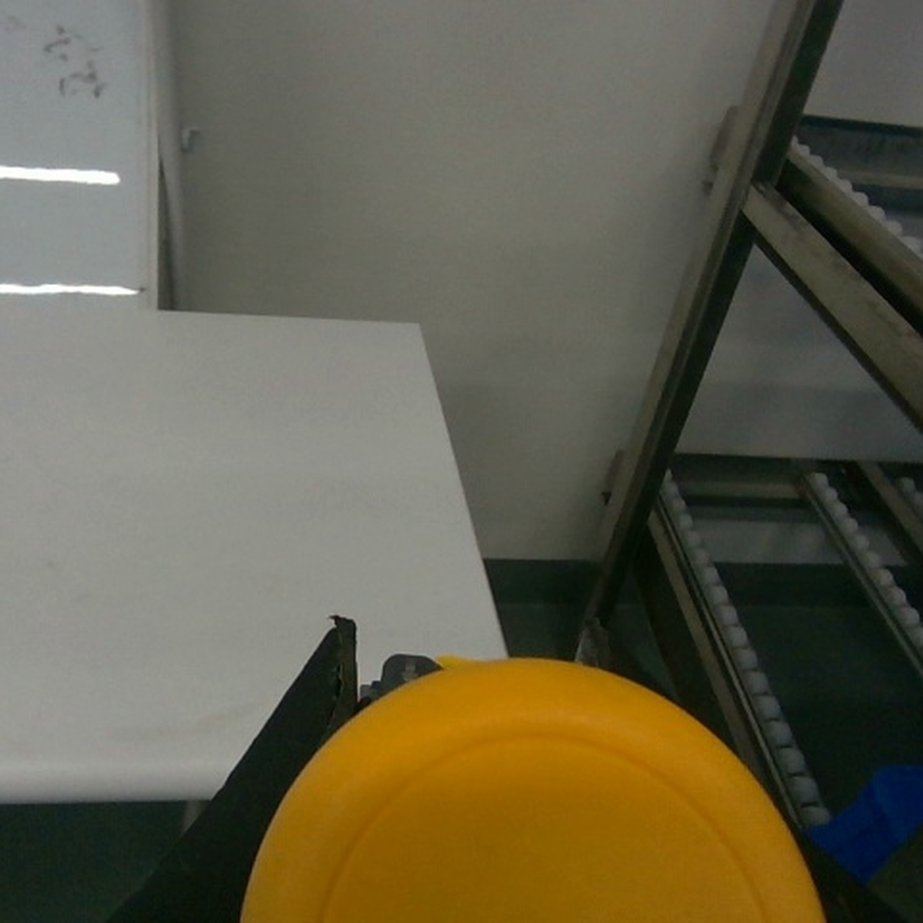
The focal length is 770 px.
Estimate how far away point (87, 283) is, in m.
0.727
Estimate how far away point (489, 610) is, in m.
0.459
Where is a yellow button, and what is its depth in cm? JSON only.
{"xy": [535, 810], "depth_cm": 6.0}
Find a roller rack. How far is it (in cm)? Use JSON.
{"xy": [870, 316], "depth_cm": 68.9}
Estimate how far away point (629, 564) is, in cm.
121.8
